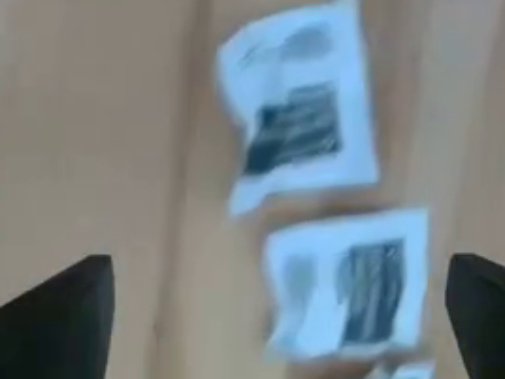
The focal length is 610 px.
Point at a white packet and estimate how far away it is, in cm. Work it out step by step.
Pixel: (289, 59)
Endpoints: (283, 12), (304, 190)
Size in pixels = √((304 − 283)² + (190 − 12)²) = 179 px
True size ≈ 5.4 cm
Depth = focal length × true size ÷ size in pixels = 610 × 5.4 ÷ 179 = 18.4 cm
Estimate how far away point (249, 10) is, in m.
0.173
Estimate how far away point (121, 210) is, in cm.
18.2
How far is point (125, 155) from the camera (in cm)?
17.8
